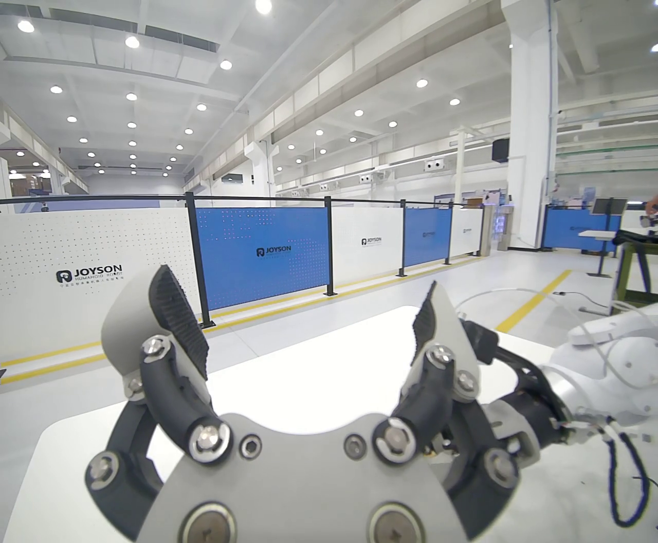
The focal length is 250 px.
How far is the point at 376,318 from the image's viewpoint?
0.80 meters

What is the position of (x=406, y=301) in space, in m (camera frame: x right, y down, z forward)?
(1.035, 0.294, 2.658)

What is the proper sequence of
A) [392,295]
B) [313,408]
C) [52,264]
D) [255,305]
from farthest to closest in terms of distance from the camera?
1. [392,295]
2. [255,305]
3. [52,264]
4. [313,408]

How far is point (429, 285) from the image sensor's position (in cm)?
321.4

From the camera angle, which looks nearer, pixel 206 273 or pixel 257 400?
pixel 257 400

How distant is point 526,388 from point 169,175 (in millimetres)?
10123

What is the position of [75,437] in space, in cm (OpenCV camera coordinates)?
(-37.9, 26.2, 35.9)

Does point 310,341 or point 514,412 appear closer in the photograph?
point 514,412

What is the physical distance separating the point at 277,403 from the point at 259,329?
166.7 centimetres

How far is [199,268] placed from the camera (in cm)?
206.7

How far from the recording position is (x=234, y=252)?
2216mm

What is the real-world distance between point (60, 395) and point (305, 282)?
2071 millimetres

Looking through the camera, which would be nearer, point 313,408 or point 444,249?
point 313,408

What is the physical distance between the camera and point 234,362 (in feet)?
5.22

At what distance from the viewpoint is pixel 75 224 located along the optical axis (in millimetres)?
1549

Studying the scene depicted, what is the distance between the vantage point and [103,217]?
163.3 cm

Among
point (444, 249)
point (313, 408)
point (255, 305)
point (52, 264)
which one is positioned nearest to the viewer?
point (313, 408)

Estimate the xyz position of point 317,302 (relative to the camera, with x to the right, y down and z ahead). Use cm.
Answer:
(6.3, 29.8, 266.8)

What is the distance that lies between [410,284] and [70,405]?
3.38 meters

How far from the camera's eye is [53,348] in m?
1.58

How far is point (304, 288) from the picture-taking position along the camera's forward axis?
2.76 meters

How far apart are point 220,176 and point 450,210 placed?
669.8 centimetres

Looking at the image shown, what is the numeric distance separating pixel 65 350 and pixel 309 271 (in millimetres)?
2137
